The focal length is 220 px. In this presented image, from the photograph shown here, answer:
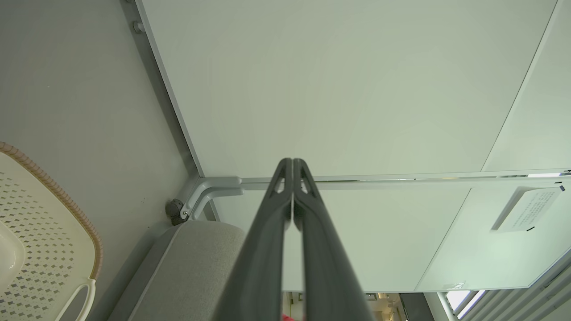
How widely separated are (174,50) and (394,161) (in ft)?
2.873

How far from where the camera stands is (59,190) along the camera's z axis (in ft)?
1.019

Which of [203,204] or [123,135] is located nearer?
[123,135]

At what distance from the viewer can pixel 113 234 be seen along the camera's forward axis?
0.581 m

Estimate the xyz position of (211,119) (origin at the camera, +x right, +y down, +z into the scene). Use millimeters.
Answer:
(-278, -121, 797)

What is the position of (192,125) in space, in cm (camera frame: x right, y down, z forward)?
(-35.7, -10.2, 81.3)

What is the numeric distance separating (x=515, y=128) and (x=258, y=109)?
929mm

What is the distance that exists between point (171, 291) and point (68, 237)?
0.890 feet

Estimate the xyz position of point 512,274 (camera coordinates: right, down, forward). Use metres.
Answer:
(1.529, 0.831, 1.384)

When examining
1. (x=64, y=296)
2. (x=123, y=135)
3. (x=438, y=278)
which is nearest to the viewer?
(x=64, y=296)

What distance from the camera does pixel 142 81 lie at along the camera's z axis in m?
0.705

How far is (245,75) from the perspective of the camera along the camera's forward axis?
2.294 feet

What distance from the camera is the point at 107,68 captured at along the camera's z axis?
57.4 centimetres

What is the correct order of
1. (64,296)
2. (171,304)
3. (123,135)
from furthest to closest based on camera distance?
(123,135), (171,304), (64,296)

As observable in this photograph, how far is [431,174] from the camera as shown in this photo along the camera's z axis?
88.9 centimetres

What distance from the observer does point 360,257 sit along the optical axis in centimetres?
128.4

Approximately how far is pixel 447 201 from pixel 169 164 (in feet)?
4.035

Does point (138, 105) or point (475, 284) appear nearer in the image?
point (138, 105)

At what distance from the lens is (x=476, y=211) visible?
1.031 m

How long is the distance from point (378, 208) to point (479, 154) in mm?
458

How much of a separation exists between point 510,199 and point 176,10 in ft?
5.093

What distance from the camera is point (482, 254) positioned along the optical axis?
4.072ft

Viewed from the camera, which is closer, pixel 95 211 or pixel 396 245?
pixel 95 211
